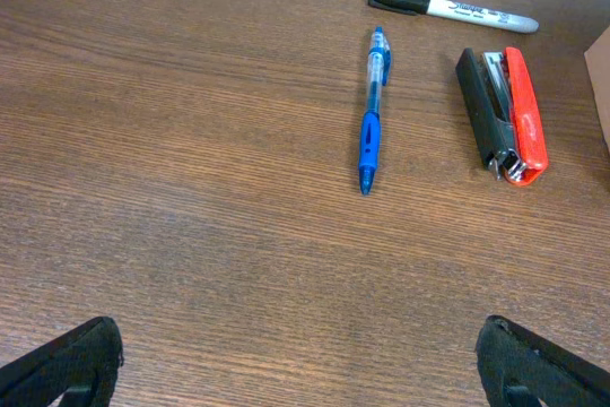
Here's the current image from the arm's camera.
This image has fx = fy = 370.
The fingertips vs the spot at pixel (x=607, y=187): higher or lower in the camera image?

Lower

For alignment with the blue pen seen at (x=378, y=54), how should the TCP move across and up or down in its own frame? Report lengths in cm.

Right: 5.3 centimeters; up: 5.3 centimeters

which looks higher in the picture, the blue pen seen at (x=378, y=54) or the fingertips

The blue pen seen at (x=378, y=54)

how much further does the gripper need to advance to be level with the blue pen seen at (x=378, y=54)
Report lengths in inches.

8.1 inches

